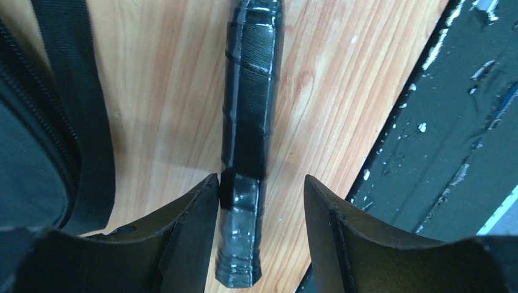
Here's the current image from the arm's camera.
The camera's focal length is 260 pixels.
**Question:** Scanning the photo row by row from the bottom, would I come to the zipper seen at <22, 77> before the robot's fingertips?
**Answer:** Nope

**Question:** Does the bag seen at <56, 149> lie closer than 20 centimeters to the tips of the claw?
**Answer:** Yep

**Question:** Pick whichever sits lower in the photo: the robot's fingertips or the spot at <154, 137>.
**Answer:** The robot's fingertips

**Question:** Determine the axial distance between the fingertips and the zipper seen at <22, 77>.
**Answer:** 6 millimeters

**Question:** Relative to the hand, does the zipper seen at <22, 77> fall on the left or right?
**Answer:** Left

